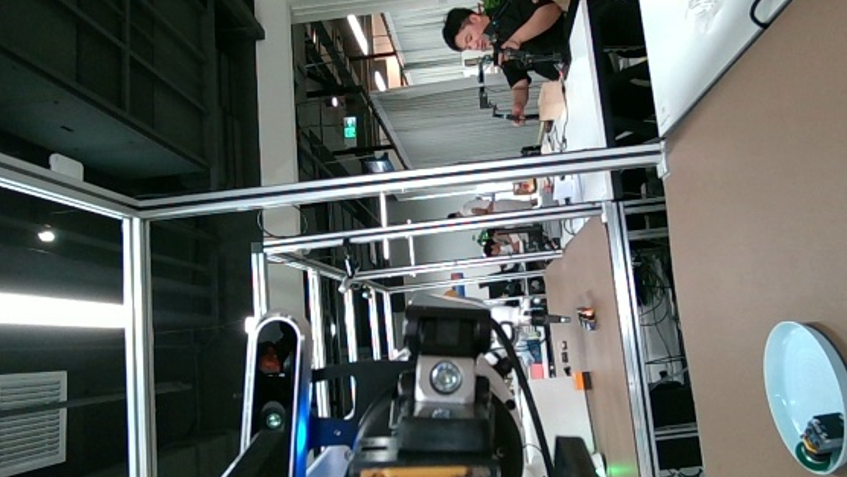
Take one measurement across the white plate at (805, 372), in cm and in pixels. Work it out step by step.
True span ≈ 18.3 cm
Opposite edges: (792, 322), (830, 473)
Apparent span = √((830 − 792)² + (473 − 322)²) = 156 px
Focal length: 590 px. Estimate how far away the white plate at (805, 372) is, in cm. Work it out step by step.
Distance = focal length × true span ÷ apparent span = 590 × 18.3 ÷ 156 = 69.2 cm
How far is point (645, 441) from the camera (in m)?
1.776
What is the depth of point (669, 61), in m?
1.155
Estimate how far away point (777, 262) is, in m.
0.806
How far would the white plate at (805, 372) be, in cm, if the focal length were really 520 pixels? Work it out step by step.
Distance = focal length × true span ÷ apparent span = 520 × 18.3 ÷ 156 = 61.0 cm
